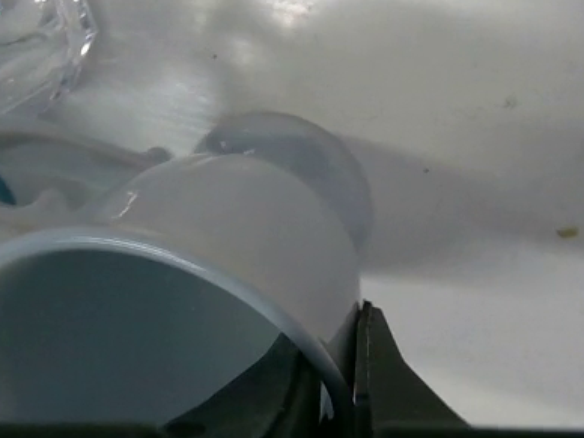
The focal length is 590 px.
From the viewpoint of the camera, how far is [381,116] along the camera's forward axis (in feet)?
0.586

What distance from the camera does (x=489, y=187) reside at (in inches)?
7.02

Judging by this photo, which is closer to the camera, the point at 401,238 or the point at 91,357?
the point at 91,357

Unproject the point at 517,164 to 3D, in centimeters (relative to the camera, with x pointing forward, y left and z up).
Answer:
(17.2, -6.8, 1.6)

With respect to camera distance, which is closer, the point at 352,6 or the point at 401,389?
the point at 401,389

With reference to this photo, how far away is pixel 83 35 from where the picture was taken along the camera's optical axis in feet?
0.638

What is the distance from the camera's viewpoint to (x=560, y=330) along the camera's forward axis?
0.640 ft

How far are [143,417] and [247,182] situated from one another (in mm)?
71

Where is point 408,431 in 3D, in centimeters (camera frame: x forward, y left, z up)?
(3.3, -0.7, -1.2)

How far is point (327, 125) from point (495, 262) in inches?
2.81

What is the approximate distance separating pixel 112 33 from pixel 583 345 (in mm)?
187

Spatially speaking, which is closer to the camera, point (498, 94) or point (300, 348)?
point (300, 348)

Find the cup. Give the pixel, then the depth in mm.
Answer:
[170, 295], 174 mm

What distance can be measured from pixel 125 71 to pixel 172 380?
0.099 metres

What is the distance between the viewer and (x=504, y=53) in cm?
15.8

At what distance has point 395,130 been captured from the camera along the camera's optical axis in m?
0.180

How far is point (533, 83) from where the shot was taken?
15.9cm

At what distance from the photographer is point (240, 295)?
0.349 ft
